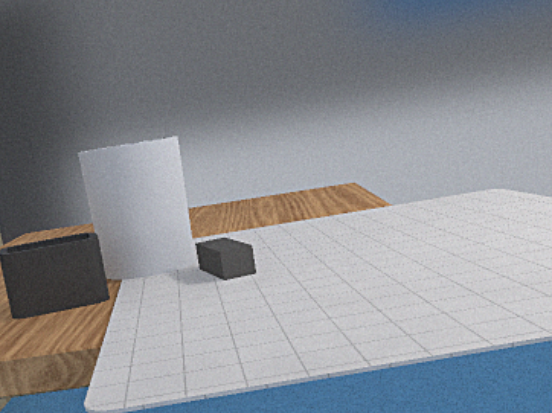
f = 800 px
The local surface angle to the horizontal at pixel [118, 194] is 89 deg.
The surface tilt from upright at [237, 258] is 1 deg.
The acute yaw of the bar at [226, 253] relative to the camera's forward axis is 21 deg.
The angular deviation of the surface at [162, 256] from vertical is 1 deg.
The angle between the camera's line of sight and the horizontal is 6 deg.
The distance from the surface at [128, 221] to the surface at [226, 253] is 113mm.
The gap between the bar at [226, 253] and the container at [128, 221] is 24mm.
